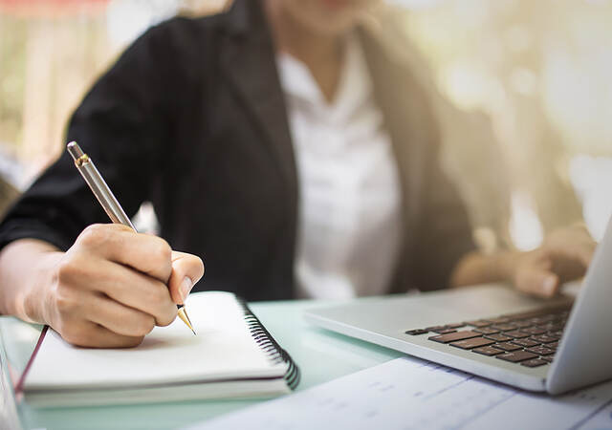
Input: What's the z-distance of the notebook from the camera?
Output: I'd say 14.8 inches.
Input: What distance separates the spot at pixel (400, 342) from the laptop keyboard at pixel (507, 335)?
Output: About 3.3 inches.
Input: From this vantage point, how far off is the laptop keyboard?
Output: Somewhere near 18.2 inches.
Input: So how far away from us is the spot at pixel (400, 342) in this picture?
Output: Looks like 17.3 inches.
